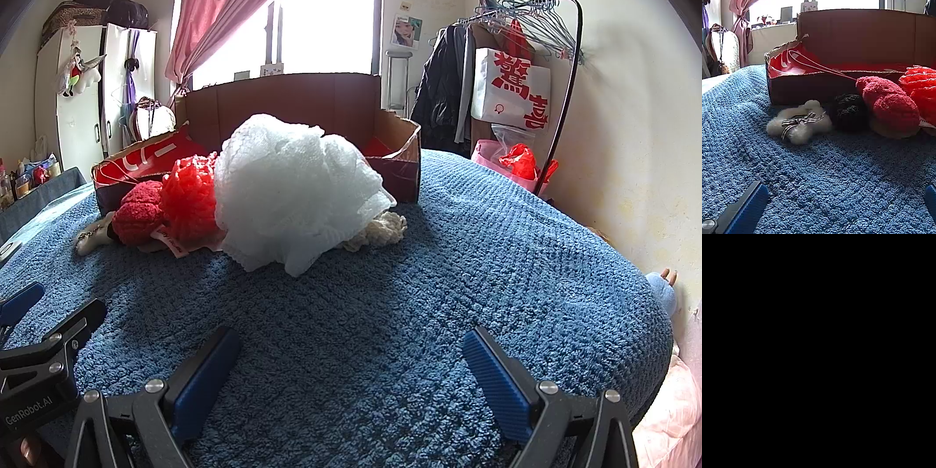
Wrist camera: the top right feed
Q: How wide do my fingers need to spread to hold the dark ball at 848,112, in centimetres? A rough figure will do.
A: 4 centimetres.
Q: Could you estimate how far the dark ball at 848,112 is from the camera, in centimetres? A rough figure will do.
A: 17 centimetres.
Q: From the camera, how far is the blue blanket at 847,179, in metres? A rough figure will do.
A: 0.13 metres.
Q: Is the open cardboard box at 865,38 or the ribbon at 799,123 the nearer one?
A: The ribbon.
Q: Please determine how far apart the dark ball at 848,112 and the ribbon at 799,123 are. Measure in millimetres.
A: 47 millimetres.
